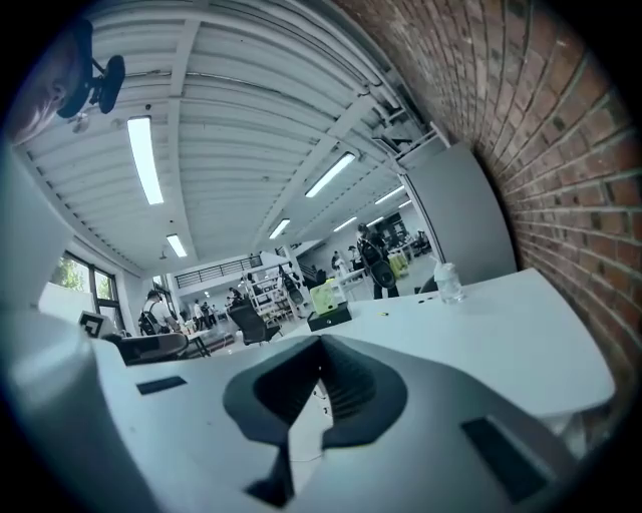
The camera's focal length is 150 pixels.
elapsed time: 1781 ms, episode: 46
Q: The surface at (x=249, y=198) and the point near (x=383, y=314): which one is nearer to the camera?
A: the point near (x=383, y=314)
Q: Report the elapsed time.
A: The elapsed time is 1781 ms.
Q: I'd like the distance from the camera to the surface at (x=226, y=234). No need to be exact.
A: 3.7 m
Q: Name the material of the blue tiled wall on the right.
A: It's red-brown brick, not blue tile.
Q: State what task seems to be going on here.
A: The gripper is held over a white table, but it isn't clear what task, if any, is under way.
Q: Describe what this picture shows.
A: A fisheye view past a dark-tipped gripper shows a white table with a clear bottle and a dark box on it, in a busy workshop-like room with people, a brick wall and ceiling lights.
